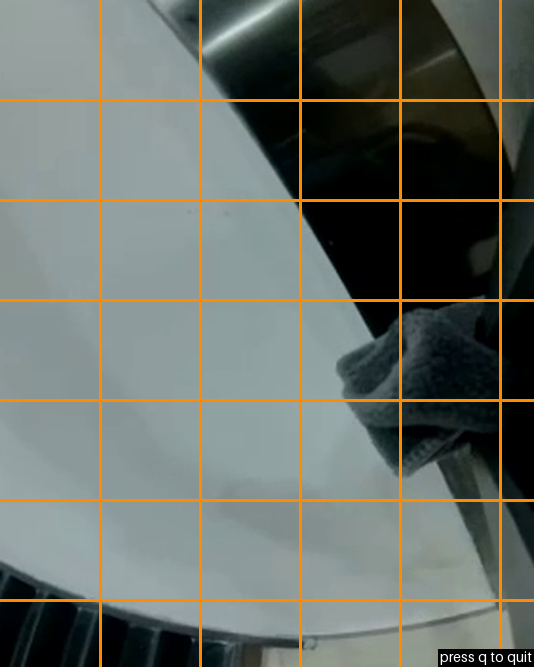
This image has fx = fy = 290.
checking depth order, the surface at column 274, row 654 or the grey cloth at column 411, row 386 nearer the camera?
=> the grey cloth at column 411, row 386
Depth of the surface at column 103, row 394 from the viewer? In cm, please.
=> 20.0 centimeters
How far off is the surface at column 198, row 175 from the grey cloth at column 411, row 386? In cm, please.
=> 12.6 centimeters
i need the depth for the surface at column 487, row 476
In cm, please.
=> 6.1 centimeters
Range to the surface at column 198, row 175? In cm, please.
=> 12.9 centimeters
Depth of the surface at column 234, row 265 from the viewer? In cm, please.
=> 14.6 centimeters
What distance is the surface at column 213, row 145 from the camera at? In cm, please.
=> 12.3 centimeters
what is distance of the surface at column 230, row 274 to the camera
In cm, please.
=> 14.8 centimeters
